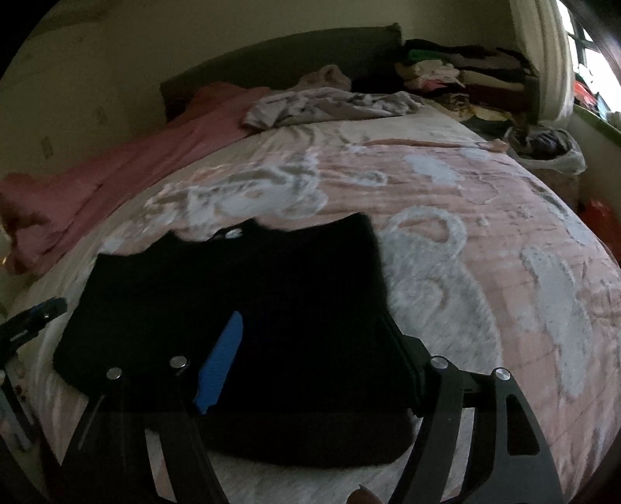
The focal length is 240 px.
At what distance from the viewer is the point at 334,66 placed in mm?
1266

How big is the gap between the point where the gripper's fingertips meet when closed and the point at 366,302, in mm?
55

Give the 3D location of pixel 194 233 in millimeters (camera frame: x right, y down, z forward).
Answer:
(-170, -32, 327)

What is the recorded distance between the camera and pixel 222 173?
0.515 meters

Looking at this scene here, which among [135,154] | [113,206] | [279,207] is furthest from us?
[135,154]

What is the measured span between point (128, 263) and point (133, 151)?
0.846 metres

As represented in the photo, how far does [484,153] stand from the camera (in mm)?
393

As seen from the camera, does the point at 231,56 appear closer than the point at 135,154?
No

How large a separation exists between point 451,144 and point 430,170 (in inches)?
7.41

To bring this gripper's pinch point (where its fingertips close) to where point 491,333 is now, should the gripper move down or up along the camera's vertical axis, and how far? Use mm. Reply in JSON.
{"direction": "down", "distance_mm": 25}

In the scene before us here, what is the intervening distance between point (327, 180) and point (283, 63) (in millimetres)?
1682

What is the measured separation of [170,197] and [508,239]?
611 millimetres

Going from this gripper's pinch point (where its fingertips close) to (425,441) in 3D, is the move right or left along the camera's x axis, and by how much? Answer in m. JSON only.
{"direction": "right", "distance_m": 0.029}

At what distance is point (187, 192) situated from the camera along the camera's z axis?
446 millimetres

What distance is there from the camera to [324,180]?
38.0 cm

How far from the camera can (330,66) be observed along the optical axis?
126.7 centimetres

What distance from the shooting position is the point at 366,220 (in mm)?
232

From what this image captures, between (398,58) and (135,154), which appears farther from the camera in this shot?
(398,58)

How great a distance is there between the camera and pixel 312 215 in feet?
1.008

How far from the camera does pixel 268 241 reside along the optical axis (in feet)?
0.831

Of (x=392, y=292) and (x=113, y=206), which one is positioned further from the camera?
(x=113, y=206)

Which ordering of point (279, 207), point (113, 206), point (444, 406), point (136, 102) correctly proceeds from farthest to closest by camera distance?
point (136, 102) → point (113, 206) → point (279, 207) → point (444, 406)

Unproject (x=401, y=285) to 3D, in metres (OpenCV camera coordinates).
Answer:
(0.082, 0.027, 0.200)

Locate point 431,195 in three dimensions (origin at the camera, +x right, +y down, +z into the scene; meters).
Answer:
(0.172, -0.083, 0.298)

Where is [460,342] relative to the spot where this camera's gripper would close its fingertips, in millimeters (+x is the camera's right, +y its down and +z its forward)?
(112, 29, 14)

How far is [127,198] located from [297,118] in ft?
2.317

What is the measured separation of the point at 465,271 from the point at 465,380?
0.520 ft
